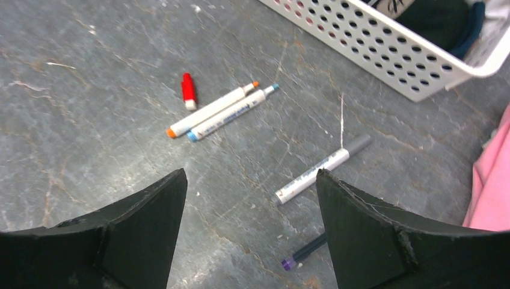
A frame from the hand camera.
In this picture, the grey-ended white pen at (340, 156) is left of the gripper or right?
Right.
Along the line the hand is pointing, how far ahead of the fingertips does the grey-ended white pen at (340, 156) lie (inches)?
3.0 inches.
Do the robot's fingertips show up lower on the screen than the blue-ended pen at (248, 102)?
Yes.
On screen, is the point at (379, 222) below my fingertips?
Yes.
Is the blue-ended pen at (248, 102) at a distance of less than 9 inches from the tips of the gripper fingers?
Yes.
